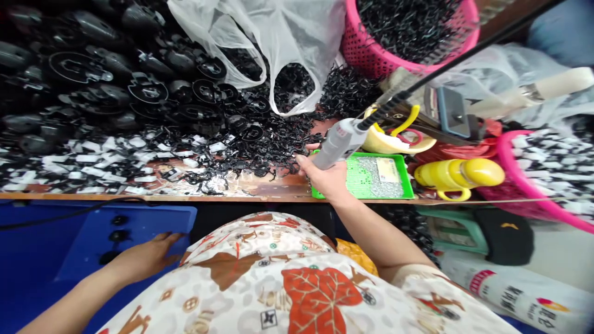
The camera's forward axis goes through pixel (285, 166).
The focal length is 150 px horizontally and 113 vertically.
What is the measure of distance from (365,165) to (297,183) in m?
0.19

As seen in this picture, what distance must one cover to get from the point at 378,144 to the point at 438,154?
0.671ft

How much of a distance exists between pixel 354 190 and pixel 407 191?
0.13m

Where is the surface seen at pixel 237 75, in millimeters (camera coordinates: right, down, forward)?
(-101, -252, 306)

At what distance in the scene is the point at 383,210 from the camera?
2.634ft

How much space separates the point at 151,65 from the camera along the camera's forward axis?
24.1 cm

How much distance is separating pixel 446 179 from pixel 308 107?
400mm

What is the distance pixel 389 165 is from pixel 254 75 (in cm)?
45.4

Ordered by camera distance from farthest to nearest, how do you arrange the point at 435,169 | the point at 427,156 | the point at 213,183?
the point at 427,156
the point at 435,169
the point at 213,183

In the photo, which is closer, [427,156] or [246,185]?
[246,185]

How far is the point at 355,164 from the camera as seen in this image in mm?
386

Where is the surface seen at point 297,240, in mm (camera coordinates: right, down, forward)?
(19, 164, 241)

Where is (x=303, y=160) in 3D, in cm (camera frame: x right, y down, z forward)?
(2.9, -1.3, 24.1)

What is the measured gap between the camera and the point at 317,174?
234 mm

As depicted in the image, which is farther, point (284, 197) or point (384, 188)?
point (384, 188)

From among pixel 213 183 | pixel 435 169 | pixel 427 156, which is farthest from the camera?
pixel 427 156

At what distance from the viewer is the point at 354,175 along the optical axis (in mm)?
377

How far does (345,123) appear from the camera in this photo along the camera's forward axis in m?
0.15

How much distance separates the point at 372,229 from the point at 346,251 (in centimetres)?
38.2

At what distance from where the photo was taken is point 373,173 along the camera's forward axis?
0.38 metres

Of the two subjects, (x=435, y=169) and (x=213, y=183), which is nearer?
(x=213, y=183)

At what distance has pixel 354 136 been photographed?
151 mm

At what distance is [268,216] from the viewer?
34.1 centimetres
